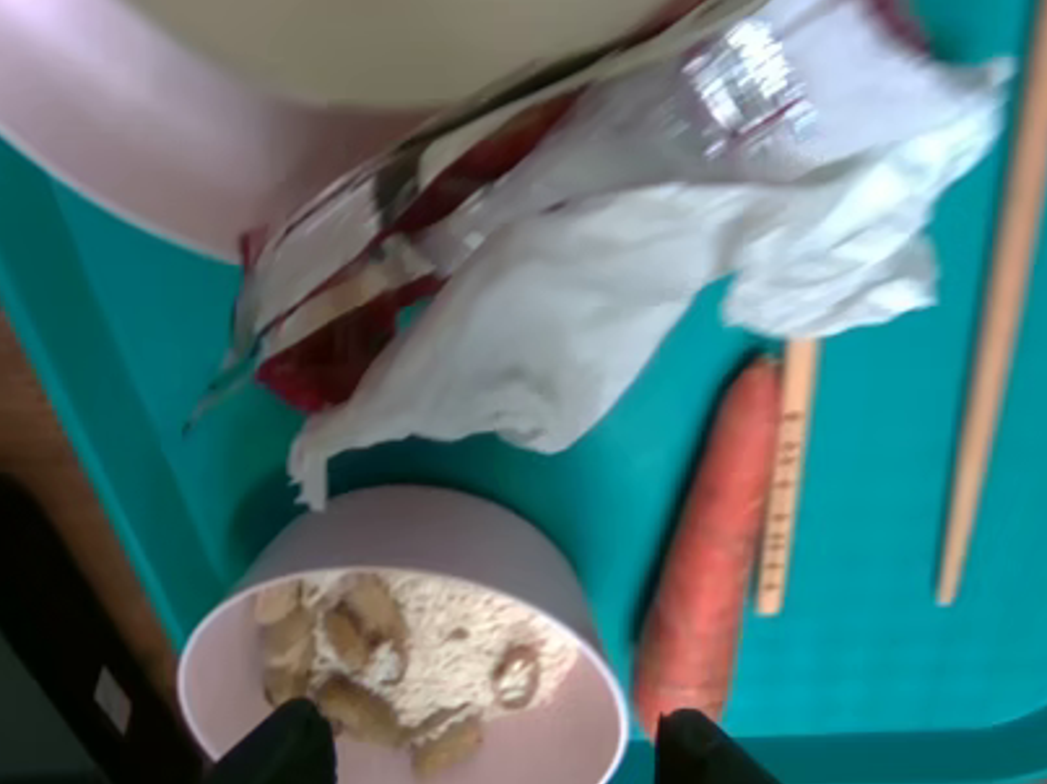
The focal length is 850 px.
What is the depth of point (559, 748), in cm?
25.0
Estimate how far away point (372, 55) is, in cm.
16.7
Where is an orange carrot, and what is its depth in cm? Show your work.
Position in the image: (692, 624)
Edge pixels: (674, 538), (755, 556)
Span in the image = sqrt((755 - 674)^2 + (556 - 538)^2) = 83 px
Real span ≈ 2.1 cm
Depth = focal length * real span / span in the image = 850 * 2.1 / 83 = 21.5 cm
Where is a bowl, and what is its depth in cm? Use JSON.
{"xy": [427, 530], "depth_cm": 20.7}
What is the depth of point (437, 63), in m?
0.167
